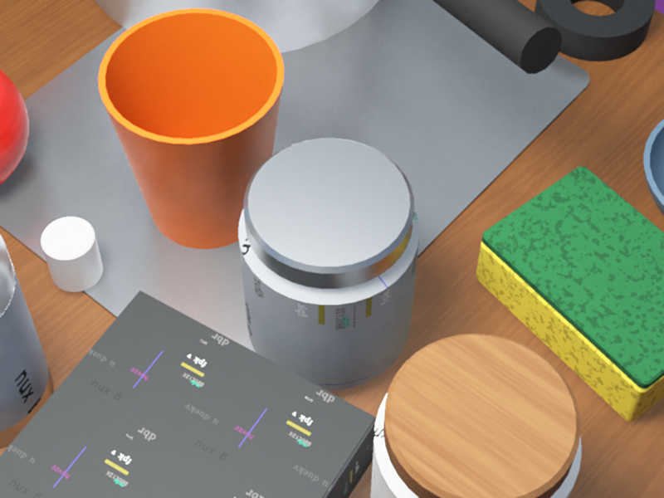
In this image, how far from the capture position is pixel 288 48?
2.323 feet

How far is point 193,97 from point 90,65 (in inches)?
4.03

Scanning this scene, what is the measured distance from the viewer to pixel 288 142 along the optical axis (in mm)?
671

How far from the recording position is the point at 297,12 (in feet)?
2.255

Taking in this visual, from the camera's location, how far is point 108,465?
1.712 feet

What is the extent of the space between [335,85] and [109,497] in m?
0.279

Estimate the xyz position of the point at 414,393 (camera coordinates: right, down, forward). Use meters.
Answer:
(0.031, 0.054, 0.475)

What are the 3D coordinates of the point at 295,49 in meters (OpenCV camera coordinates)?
(-0.020, -0.112, 0.710)

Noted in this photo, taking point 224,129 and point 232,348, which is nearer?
point 232,348

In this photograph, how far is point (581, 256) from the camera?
585 mm

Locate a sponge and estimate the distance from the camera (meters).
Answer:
(586, 285), 0.576 meters

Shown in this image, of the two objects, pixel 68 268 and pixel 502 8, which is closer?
pixel 502 8

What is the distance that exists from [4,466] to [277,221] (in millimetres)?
151

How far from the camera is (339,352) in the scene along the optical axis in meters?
0.550

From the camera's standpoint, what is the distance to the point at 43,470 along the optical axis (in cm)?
52.0

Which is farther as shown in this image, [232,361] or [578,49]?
[578,49]

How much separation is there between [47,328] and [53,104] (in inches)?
5.61

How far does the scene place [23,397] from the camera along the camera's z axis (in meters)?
0.551
